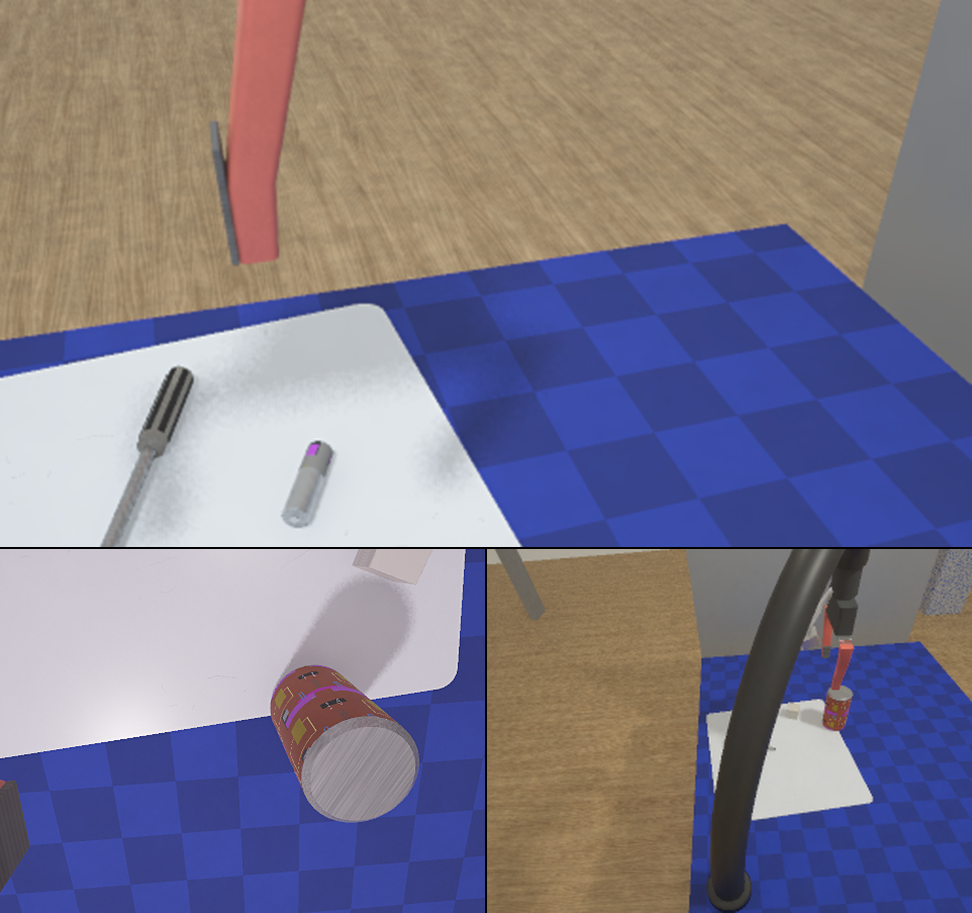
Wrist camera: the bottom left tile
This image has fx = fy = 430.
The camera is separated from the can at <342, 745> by 23 cm.
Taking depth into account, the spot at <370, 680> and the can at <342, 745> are 14 cm apart.
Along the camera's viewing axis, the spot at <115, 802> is 37 cm out.
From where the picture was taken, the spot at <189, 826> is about 39 cm away.
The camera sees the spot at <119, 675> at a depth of 33 cm.
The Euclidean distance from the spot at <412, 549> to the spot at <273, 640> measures 11 cm.
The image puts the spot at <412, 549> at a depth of 28 cm.
